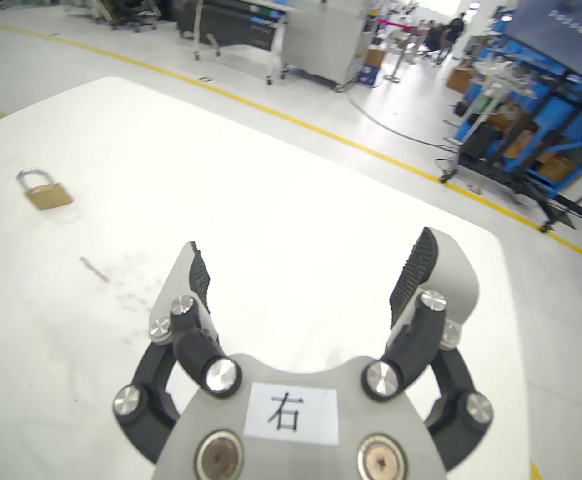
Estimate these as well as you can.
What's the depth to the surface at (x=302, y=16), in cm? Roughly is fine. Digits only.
247

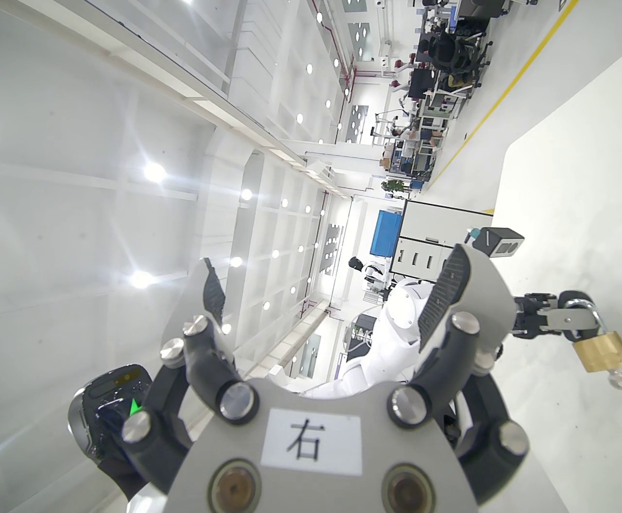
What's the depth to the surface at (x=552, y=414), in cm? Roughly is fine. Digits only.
31

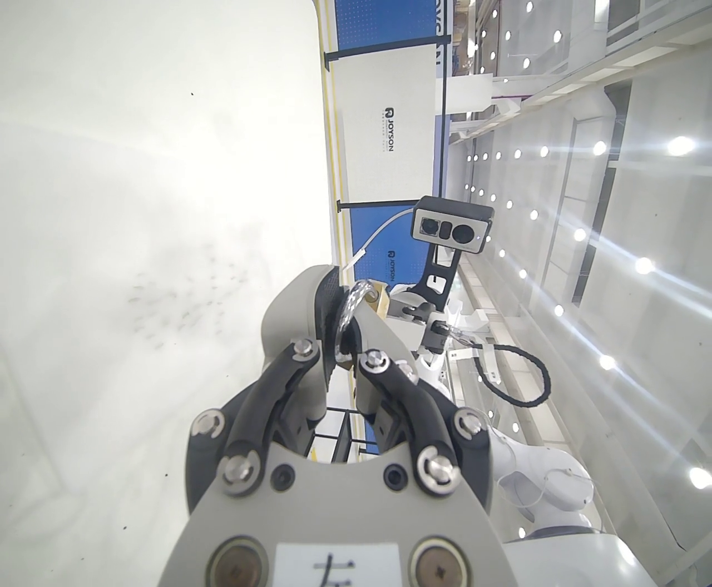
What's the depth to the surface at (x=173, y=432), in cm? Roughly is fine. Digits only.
22

